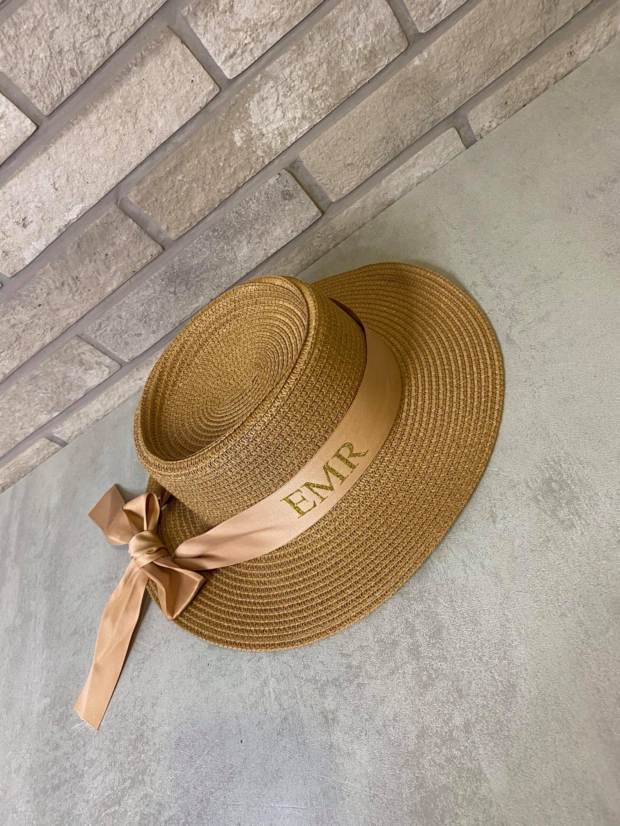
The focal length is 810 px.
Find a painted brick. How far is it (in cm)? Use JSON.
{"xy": [206, 266], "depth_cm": 67.5}
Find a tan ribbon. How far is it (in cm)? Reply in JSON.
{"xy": [237, 530], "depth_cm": 52.2}
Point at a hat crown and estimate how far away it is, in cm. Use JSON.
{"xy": [249, 395], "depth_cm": 53.9}
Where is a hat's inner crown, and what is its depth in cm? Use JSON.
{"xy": [223, 368], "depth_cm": 57.6}
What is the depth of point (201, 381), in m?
0.58
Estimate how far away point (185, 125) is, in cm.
59.3
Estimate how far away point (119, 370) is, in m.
0.72
